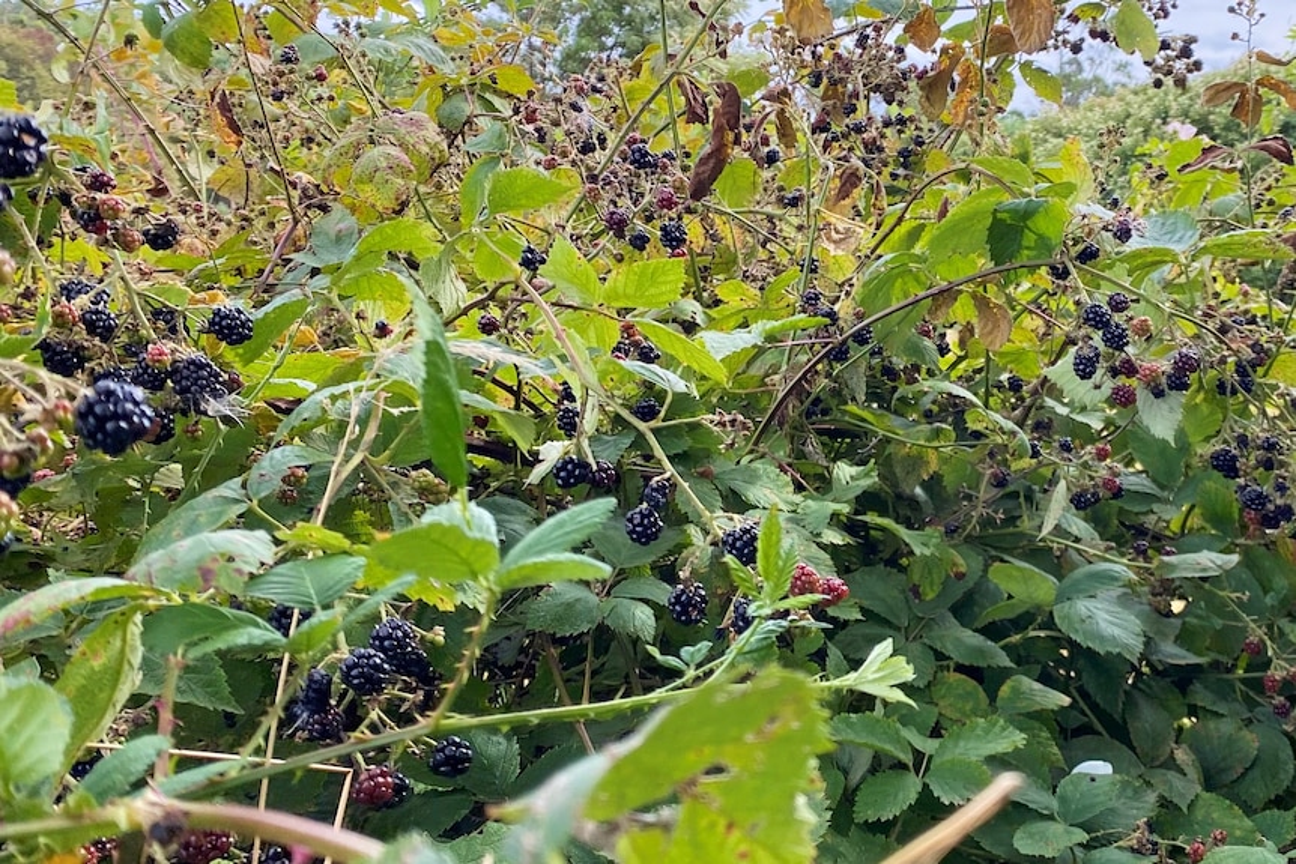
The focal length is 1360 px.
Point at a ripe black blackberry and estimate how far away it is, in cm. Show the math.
Location: (113, 416)
Edge pixels: (77, 430), (148, 404)
Span in pixels = sqrt((148 - 77)^2 + (430 - 404)^2) = 76 px
Actual span ≈ 2.2 cm
Distance = focal length * actual span / span in pixels = 1360 * 2.2 / 76 = 39.4 cm
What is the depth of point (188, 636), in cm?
34.7
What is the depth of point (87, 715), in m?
0.339
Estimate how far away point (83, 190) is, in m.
0.509
